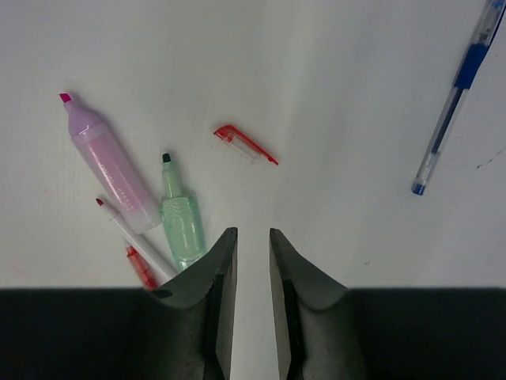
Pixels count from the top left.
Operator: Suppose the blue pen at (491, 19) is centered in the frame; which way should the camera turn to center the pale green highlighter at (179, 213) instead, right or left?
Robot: left
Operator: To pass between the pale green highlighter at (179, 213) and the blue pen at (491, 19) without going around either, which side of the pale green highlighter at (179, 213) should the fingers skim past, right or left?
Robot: right
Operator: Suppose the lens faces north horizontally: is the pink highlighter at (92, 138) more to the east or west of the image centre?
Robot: west
